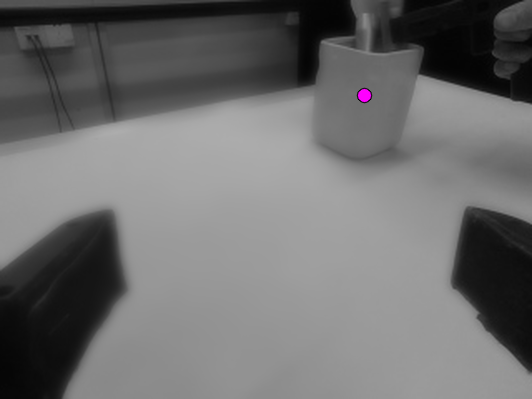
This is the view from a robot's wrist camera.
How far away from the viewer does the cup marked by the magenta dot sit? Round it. Looks like 13 inches.
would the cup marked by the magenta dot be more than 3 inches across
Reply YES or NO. YES.
